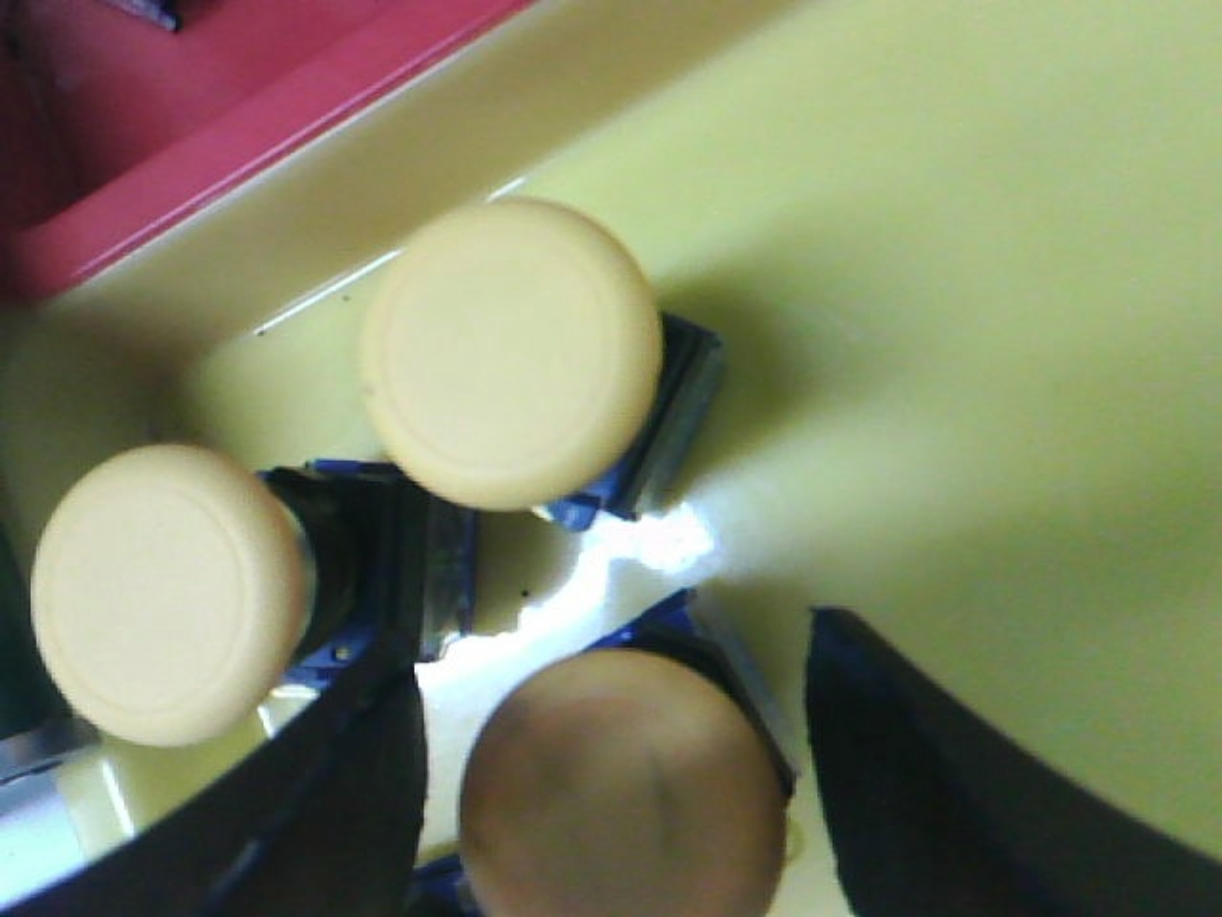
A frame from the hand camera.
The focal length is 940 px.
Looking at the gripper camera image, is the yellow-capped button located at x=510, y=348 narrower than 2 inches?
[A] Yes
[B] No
A
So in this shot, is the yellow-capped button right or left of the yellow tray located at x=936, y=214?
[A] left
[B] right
A
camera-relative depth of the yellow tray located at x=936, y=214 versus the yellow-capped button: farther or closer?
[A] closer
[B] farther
B
